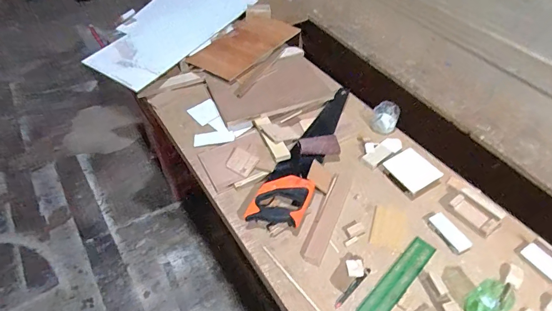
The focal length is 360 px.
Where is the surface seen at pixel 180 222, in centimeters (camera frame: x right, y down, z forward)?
(-44.0, 30.9, 164.9)

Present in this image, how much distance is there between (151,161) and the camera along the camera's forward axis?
73.33 inches

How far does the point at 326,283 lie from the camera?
2.275 ft

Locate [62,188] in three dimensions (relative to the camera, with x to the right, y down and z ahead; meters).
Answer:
(-1.013, 0.157, 1.694)

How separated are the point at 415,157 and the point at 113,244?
1296 millimetres

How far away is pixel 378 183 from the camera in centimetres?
85.4

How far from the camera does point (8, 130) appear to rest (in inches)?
73.54

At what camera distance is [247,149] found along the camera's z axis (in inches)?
34.80

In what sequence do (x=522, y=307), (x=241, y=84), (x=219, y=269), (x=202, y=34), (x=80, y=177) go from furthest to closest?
(x=80, y=177)
(x=219, y=269)
(x=202, y=34)
(x=241, y=84)
(x=522, y=307)

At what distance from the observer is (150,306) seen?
4.550 feet

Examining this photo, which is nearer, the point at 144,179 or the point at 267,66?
the point at 267,66

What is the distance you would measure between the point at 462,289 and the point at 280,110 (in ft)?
1.931

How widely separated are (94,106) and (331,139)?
66.91 inches

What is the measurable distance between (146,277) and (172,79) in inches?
33.48

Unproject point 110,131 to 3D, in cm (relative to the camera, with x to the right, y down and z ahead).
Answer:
(-92.5, -13.2, 200.0)

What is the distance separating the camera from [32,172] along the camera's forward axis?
1.735 metres

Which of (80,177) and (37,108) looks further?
(37,108)

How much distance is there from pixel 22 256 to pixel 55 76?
114.8 centimetres

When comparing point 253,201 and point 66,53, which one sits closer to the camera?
point 253,201

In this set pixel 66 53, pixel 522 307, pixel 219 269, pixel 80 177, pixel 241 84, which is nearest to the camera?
pixel 522 307

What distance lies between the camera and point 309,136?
90.1cm

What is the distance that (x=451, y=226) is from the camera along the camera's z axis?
76.1 cm

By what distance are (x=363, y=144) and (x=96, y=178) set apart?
1.388m
